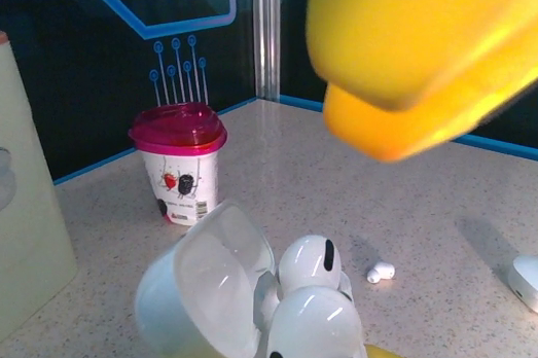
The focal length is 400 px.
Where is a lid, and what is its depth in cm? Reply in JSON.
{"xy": [185, 130], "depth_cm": 37.5}
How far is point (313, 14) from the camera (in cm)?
4.6
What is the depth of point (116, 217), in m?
0.45
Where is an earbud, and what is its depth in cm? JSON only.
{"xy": [315, 332], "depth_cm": 6.1}
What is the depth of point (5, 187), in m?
0.28
